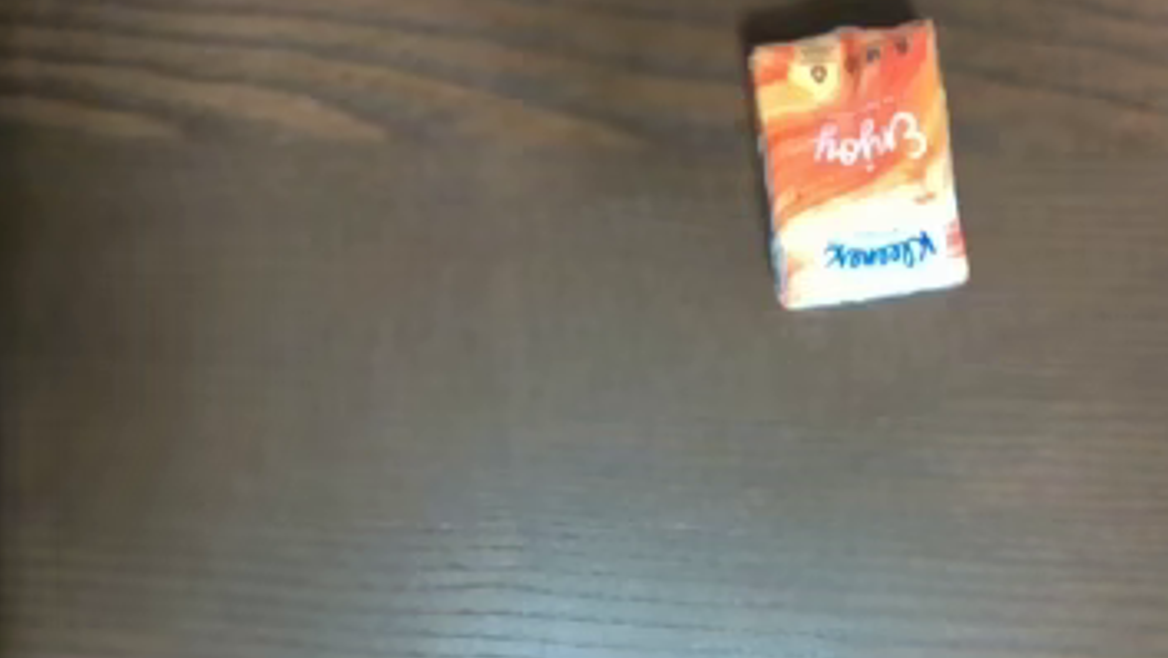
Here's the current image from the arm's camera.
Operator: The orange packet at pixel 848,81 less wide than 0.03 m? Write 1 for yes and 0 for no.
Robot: 0
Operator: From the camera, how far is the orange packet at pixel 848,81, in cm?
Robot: 29.4 cm.
